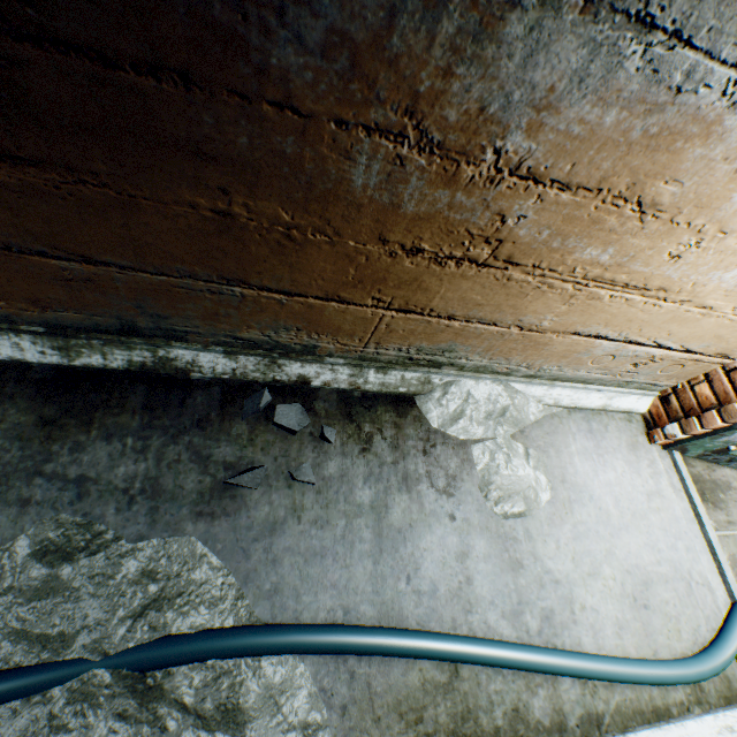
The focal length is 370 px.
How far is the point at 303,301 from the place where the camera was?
4.69 ft

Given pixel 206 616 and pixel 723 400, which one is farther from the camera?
pixel 723 400

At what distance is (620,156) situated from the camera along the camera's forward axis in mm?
958

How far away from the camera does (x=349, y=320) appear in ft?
5.12

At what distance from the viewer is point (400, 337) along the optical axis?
1700mm

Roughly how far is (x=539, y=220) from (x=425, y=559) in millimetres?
1468

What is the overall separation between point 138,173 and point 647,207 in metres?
1.44

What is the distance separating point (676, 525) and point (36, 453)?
3.29 m

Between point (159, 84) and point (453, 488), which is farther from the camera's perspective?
point (453, 488)

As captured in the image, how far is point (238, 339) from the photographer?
1.65m

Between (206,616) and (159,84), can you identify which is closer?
(159,84)

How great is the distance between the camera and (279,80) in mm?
773

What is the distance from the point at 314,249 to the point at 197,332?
0.72 meters

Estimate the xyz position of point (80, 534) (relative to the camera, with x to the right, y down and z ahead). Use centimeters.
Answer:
(-106, 61, 135)

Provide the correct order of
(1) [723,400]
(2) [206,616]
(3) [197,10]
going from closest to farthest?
(3) [197,10] < (2) [206,616] < (1) [723,400]

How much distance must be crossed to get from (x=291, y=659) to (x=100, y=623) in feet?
2.19

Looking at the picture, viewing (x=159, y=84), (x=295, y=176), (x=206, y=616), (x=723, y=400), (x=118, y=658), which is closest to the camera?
(x=159, y=84)

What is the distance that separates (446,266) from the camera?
50.9 inches

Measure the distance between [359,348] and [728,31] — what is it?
140 centimetres

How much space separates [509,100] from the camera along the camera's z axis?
0.83 m

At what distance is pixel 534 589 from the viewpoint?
1.78 meters

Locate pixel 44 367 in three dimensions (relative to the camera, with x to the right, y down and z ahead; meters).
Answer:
(-1.40, 0.00, 1.60)

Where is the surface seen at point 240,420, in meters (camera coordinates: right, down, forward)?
(-0.60, 0.25, 1.74)
